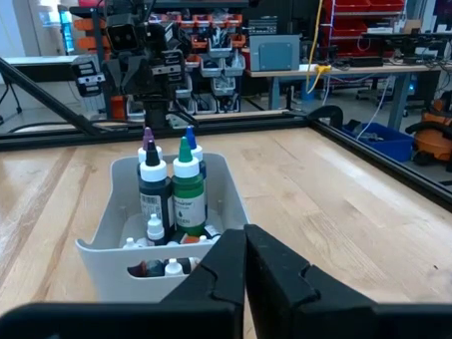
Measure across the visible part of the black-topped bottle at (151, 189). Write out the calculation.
True size ≈ 3.3 cm
Edges: (140, 190), (172, 188)
Size in pixels = √((172 - 140)² + (190 - 188)²) = 32 px
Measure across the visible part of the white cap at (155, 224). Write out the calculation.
True size ≈ 2.7 cm
Edges: (155, 213), (155, 239)
Size in pixels = 239 - 213 = 26 px
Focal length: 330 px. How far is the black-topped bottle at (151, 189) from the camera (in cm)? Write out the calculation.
Distance = focal length · true size / size in pixels = 330 · 3.3 / 32 = 34.0 cm
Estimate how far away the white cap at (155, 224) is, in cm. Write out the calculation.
Distance = focal length · true size / size in pixels = 330 · 2.7 / 26 = 34.3 cm
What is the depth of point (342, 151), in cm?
63.7
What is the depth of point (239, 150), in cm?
65.3
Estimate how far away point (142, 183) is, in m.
0.34
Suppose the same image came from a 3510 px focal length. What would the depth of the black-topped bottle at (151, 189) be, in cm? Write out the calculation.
Distance = focal length · true size / size in pixels = 3510 · 3.3 / 32 = 362.0 cm
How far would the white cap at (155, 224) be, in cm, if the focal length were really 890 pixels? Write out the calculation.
Distance = focal length · true size / size in pixels = 890 · 2.7 / 26 = 92.4 cm
